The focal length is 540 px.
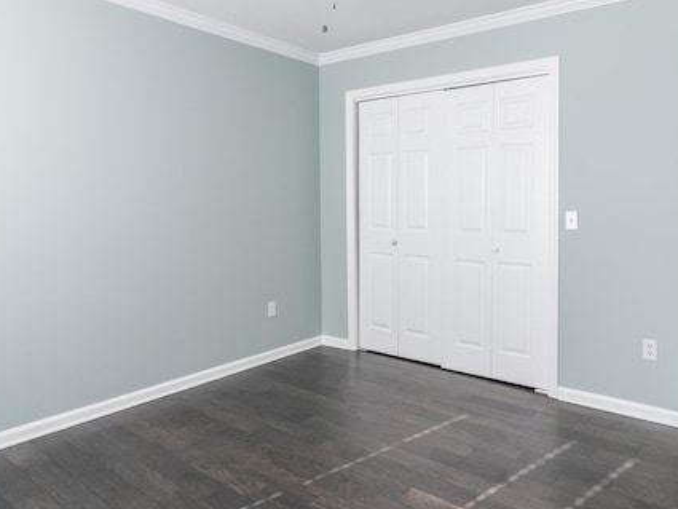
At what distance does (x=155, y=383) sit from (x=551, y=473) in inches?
92.0

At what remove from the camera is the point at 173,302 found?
351 cm

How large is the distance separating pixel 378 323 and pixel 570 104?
2154 millimetres

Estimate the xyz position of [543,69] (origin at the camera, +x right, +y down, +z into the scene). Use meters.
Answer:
(1.29, -1.17, 3.37)

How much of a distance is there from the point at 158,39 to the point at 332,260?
2.16 metres

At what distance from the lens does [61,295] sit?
2.95 metres

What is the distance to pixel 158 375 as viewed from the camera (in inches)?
136

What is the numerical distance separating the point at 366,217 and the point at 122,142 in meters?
2.00

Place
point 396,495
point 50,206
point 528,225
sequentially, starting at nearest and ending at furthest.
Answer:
1. point 396,495
2. point 50,206
3. point 528,225

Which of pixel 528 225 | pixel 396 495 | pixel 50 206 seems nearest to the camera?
pixel 396 495

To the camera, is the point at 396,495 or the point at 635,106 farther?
the point at 635,106

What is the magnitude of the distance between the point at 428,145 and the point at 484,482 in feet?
7.93

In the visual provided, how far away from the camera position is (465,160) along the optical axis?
3.82 meters

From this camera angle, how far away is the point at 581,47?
3.22m

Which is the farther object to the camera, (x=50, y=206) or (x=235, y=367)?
(x=235, y=367)

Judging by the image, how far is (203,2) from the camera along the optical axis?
3.26 meters

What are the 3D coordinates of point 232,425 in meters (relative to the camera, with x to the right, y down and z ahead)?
(-0.60, 0.95, 3.04)

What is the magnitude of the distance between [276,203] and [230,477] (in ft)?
7.32

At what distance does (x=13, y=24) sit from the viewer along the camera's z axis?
2.69 metres

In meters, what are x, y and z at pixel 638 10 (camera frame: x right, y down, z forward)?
(1.70, -1.38, 3.01)

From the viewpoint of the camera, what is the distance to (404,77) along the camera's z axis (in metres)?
4.04

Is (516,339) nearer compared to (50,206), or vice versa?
(50,206)

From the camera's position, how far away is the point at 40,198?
2845 millimetres
